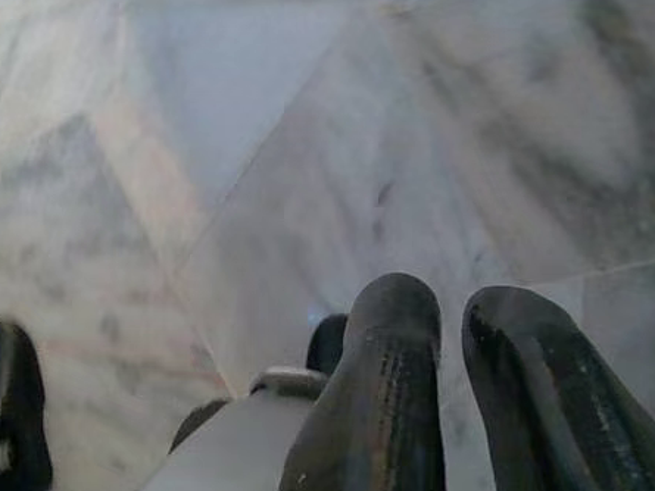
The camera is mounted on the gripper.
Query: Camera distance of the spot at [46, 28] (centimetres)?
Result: 67.5
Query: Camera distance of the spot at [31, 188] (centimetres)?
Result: 66.8
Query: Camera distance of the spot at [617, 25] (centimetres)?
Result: 62.3
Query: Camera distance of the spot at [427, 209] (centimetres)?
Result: 63.3
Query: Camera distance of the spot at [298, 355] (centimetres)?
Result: 63.6
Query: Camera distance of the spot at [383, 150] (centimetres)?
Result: 63.9
